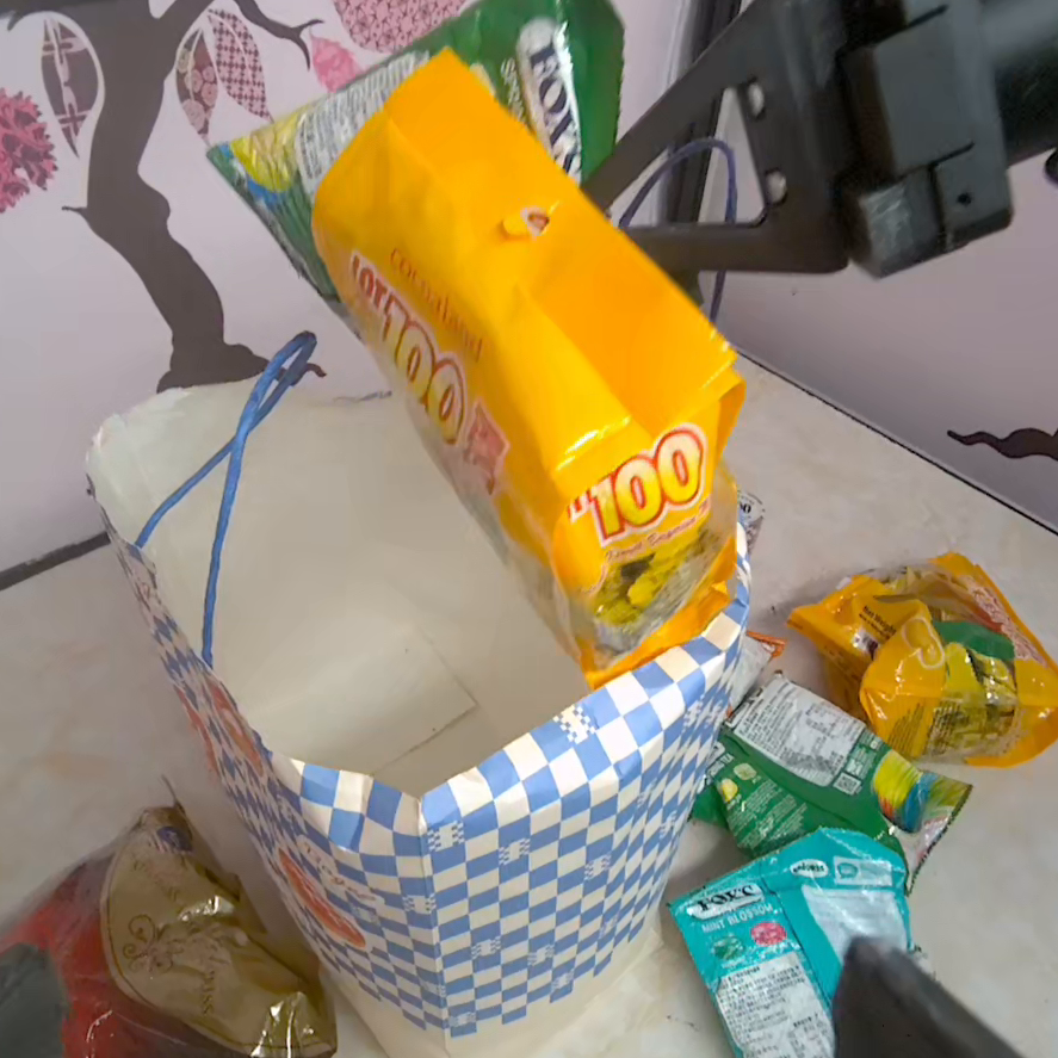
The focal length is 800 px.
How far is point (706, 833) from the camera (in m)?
0.523
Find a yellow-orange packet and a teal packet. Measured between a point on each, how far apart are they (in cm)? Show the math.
Yellow-orange packet: at (569, 378), depth: about 18.5 cm
Teal packet: at (768, 930), depth: about 44.7 cm
Offset across the image: about 28.6 cm
Depth offset = 44.7 - 18.5 = 26.2 cm
Total distance = sqrt(offset across the image^2 + depth offset^2) = sqrt(28.6^2 + 26.2^2) = 38.8 cm
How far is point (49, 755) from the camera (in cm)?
57.3
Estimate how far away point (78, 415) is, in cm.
70.0
